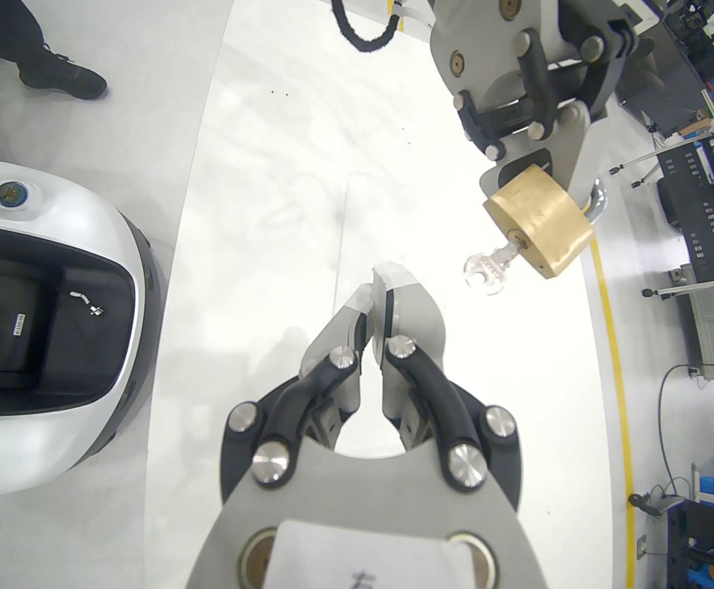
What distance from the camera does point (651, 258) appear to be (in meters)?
2.176

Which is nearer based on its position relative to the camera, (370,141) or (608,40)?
(608,40)

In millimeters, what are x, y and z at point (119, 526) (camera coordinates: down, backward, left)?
(673, -617, 665)

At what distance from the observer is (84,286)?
544 millimetres

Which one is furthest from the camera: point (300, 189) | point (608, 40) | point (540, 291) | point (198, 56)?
point (198, 56)

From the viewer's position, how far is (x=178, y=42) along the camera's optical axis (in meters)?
1.058

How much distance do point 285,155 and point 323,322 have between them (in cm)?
19.6

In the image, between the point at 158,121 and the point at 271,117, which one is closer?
the point at 271,117

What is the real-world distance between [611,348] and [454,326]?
6.489ft

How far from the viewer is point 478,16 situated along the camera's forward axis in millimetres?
111

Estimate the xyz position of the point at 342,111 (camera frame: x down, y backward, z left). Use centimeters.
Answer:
(-22.3, -34.5, 2.5)

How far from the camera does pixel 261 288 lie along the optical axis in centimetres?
26.2

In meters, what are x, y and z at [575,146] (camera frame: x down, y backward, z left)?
(-0.059, -0.113, -0.094)

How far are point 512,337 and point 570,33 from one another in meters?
0.338

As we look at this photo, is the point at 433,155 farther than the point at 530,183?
Yes

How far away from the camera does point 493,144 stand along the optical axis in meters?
0.139

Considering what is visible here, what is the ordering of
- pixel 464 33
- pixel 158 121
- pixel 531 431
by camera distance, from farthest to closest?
pixel 158 121, pixel 531 431, pixel 464 33

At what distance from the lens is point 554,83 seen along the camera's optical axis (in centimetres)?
10.4

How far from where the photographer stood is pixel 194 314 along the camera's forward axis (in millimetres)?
237

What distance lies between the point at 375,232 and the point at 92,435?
616 mm

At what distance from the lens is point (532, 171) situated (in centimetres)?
12.4

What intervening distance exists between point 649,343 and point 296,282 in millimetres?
2707

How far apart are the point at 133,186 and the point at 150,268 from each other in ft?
1.418
